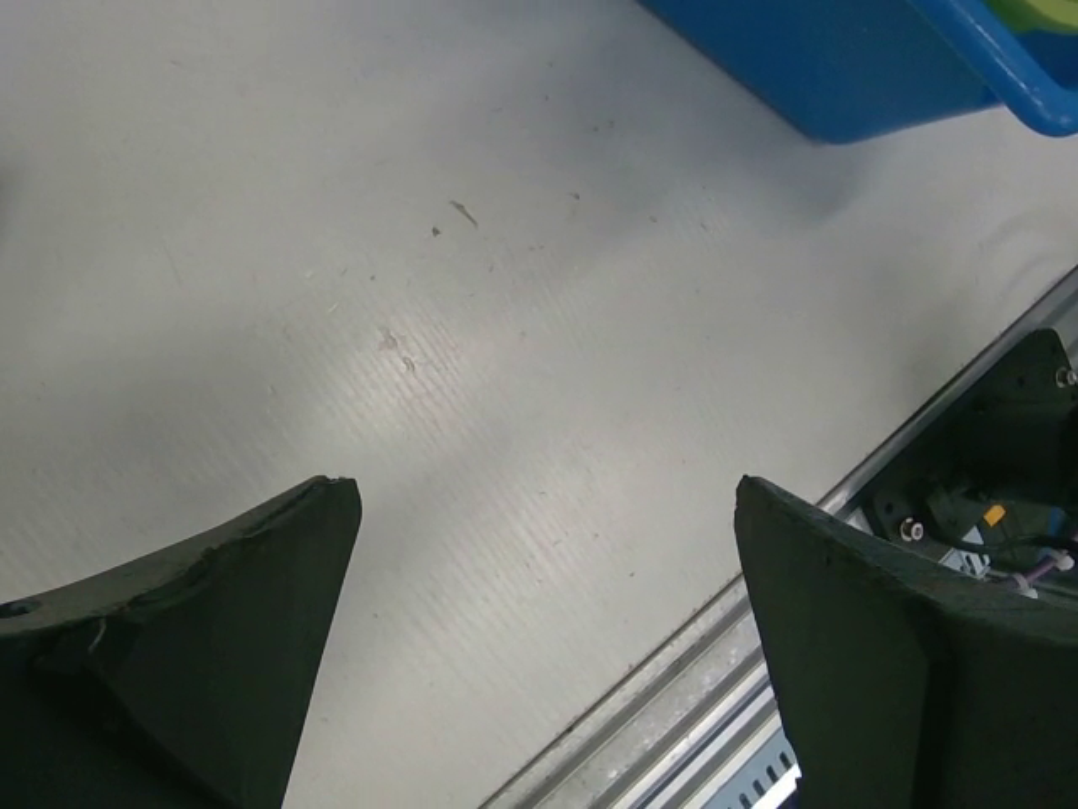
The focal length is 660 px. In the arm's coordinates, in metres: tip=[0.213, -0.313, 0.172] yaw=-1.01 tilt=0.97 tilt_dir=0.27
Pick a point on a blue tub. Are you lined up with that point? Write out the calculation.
Blue tub: pixel (848, 68)
Where the gripper would land if lowered straight down: (407, 461)
Offset right in the picture ~ 0.181 m
Offset up in the picture ~ 0.178 m
Picture right, in the arm's axes = (cos(yaw), sin(yaw)) = (cos(-1.01), sin(-1.01)) = (0.532, -0.847)
Picture up, in the arm's axes = (-sin(yaw), cos(yaw)) = (0.847, 0.532)
Move = offset right * picture right + offset up * picture up = 0.181 * (0.532, -0.847) + 0.178 * (0.847, 0.532) = (0.247, -0.059) m
Target = tip + move = (0.213, -0.313) + (0.247, -0.059) = (0.460, -0.372) m
Length of the move = sqrt(0.247**2 + (-0.059)**2) = 0.254 m
Lined up (within 0.02 m)? 0.254 >= 0.02, so no
